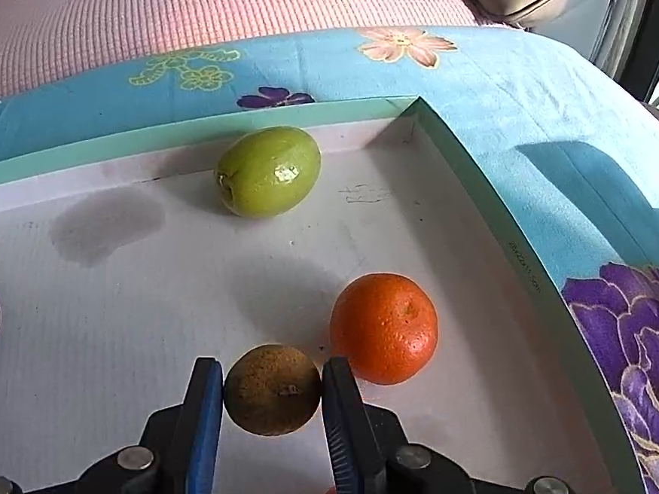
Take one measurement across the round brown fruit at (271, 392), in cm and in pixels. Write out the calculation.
Actual size: about 2.5 cm
Endpoints: (271, 344), (271, 436)
Apparent size = 436 - 344 = 92 px
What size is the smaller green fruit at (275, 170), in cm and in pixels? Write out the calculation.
Actual size: about 4.8 cm
Endpoints: (218, 185), (321, 159)
Apparent size = sqrt((321 - 218)^2 + (185 - 159)^2) = 106 px
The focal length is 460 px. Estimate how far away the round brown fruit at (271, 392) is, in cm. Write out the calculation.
Depth = focal length * actual size / apparent size = 460 * 2.5 / 92 = 12.5 cm
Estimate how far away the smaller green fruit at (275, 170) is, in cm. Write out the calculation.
Depth = focal length * actual size / apparent size = 460 * 4.8 / 106 = 20.8 cm
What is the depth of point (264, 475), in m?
0.14
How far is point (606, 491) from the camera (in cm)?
11.6
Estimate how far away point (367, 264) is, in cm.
19.9
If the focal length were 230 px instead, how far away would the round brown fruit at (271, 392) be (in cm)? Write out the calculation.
Depth = focal length * actual size / apparent size = 230 * 2.5 / 92 = 6.2 cm
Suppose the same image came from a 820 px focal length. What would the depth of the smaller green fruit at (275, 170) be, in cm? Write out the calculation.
Depth = focal length * actual size / apparent size = 820 * 4.8 / 106 = 37.1 cm
